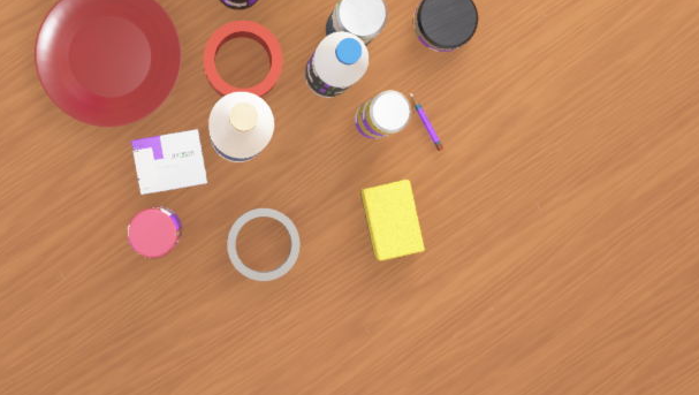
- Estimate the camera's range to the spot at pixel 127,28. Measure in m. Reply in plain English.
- The spot at pixel 127,28 sits about 1.22 metres away.
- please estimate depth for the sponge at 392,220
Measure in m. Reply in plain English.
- Depth: 1.24 metres.
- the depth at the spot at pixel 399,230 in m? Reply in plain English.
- 1.24 metres.
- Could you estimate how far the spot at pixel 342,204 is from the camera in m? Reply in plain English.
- Its depth is about 1.26 metres.
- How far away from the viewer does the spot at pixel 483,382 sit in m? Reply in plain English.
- 1.29 metres or so.
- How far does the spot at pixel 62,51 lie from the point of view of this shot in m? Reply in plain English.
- Looks like 1.20 metres.
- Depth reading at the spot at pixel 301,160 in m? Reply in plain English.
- 1.26 metres, roughly.
